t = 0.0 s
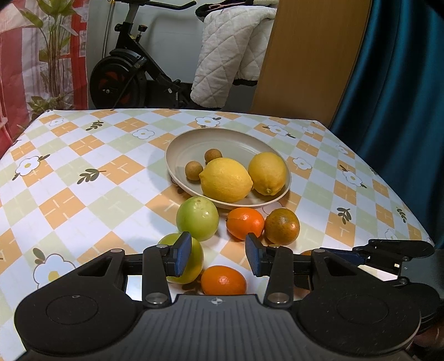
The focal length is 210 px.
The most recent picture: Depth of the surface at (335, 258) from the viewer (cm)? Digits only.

8

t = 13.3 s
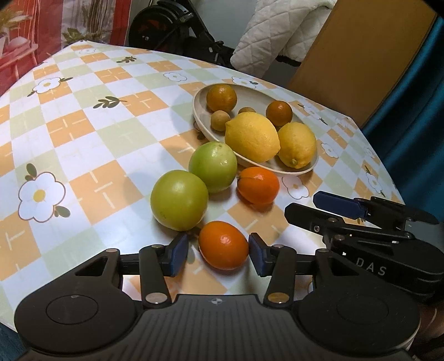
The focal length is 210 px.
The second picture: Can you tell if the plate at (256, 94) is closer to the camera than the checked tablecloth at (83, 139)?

no

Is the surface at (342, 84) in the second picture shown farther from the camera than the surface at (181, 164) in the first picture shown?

yes

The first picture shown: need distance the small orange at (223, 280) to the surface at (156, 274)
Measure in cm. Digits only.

11

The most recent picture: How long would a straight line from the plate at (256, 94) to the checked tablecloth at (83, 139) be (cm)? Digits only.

28

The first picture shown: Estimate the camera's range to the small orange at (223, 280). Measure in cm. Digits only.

17

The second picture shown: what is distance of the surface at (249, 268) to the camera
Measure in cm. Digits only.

17

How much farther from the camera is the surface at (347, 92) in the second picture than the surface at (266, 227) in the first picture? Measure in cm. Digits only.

33

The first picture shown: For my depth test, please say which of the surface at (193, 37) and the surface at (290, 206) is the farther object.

surface at (193, 37)

